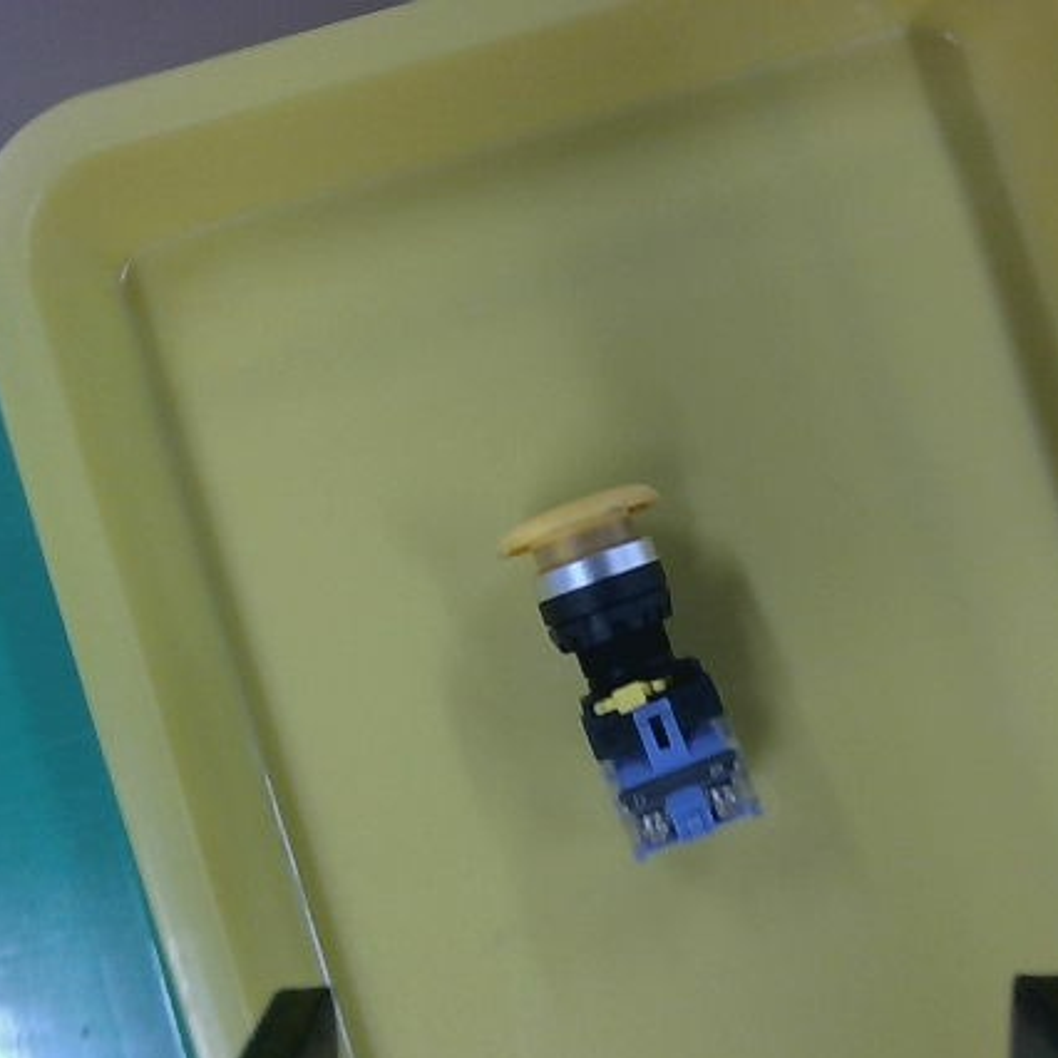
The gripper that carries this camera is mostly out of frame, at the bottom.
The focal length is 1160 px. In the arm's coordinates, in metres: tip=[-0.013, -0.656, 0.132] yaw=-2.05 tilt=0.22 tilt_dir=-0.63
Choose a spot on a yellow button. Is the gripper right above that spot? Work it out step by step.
Yellow button: at (629, 694)
Spot straight below the gripper: (617, 887)
Offset right in the image ≈ 0.002 m
Offset up in the image ≈ 0.046 m
Image right, in the arm's axes = (cos(yaw), sin(yaw)) = (cos(-2.05), sin(-2.05)) = (-0.461, -0.887)
Image up, in the arm's axes = (-sin(yaw), cos(yaw)) = (0.887, -0.461)
Move = offset right · image right + offset up · image up = 0.002 · (-0.461, -0.887) + 0.046 · (0.887, -0.461) = (0.040, -0.023) m
New position = tip + move = (-0.013, -0.656) + (0.040, -0.023) = (0.027, -0.679) m
Length of the move = √(0.040² + (-0.023)²) = 0.046 m
Lined up (within 0.02 m)? 0.046 ≥ 0.02, so no
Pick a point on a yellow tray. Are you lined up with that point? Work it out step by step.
Yellow tray: at (974, 376)
Spot straight below the gripper: (617, 887)
Offset right in the image ≈ 0.092 m
Offset up in the image ≈ 0.124 m
Image right, in the arm's axes = (cos(yaw), sin(yaw)) = (cos(-2.05), sin(-2.05)) = (-0.461, -0.887)
Image up, in the arm's axes = (-sin(yaw), cos(yaw)) = (0.887, -0.461)
Move = offset right · image right + offset up · image up = 0.092 · (-0.461, -0.887) + 0.124 · (0.887, -0.461) = (0.068, -0.139) m
New position = tip + move = (-0.013, -0.656) + (0.068, -0.139) = (0.055, -0.795) m
Length of the move = √(0.068² + (-0.139)²) = 0.155 m
Lined up (within 0.02 m)? 0.155 ≥ 0.02, so no
